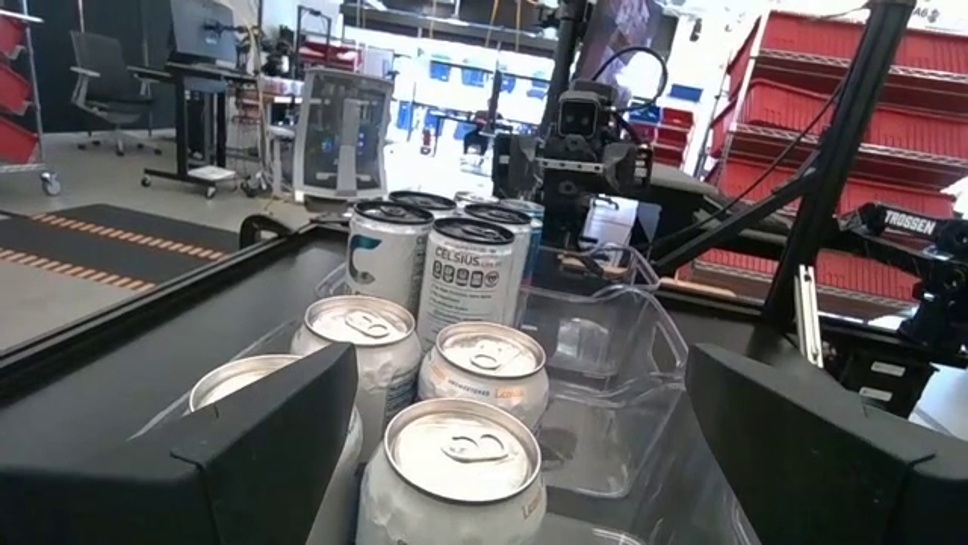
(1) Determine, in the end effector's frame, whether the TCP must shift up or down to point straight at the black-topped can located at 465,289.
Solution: Shift down.
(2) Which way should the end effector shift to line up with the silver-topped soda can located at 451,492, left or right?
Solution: I'd say left.
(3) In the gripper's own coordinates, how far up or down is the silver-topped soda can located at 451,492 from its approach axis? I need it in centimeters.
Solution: It's 5.8 centimeters down in the gripper's frame.
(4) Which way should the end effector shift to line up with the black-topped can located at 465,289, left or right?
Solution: I'd say left.
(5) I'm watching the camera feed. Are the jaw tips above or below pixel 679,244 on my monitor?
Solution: The jaw tips appear below pixel 679,244 in the 2D image.
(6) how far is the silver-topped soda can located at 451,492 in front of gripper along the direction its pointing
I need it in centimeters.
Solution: Estimated 2.2 centimeters.
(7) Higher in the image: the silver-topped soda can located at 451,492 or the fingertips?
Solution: The fingertips are higher in the image.
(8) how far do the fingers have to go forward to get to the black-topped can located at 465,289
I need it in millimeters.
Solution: The black-topped can located at 465,289: 179 millimeters.
